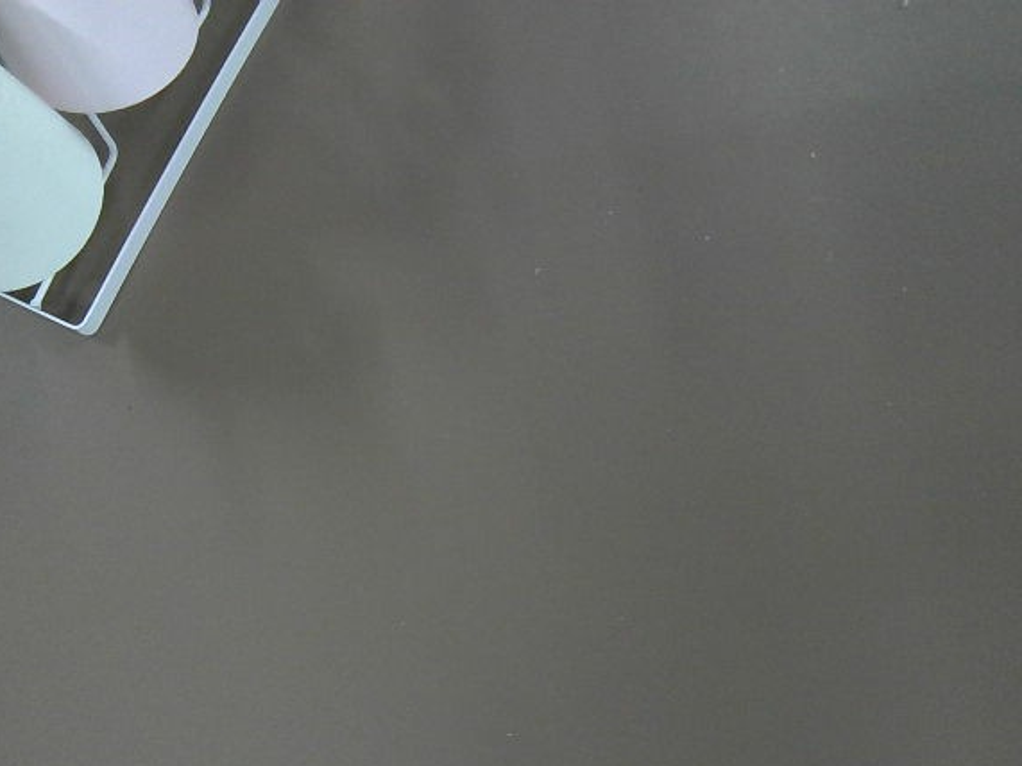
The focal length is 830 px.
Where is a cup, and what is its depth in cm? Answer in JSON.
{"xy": [93, 54], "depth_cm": 29.6}
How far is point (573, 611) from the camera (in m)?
0.384
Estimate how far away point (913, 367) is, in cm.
40.0
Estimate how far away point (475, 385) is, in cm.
39.6
